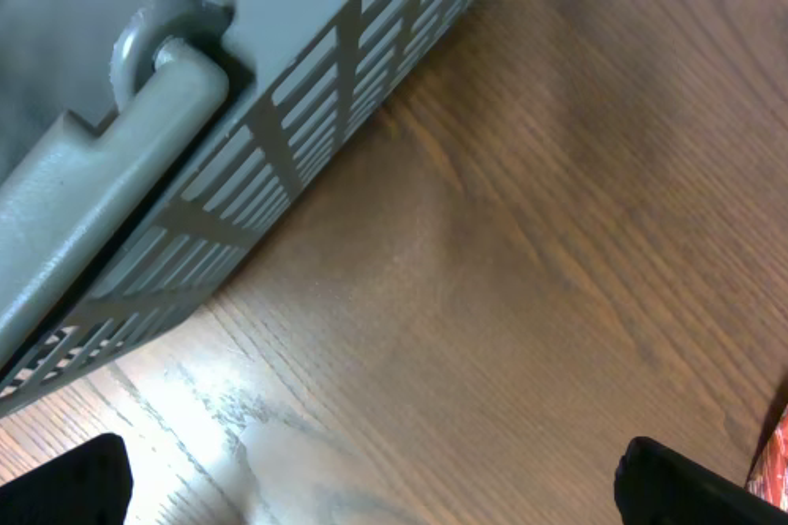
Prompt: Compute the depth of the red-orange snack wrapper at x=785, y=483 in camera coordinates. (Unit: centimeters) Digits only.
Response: 32.6

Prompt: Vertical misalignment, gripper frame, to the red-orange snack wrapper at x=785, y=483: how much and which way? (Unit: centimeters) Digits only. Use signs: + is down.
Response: +18.5

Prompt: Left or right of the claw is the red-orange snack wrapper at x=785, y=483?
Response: right

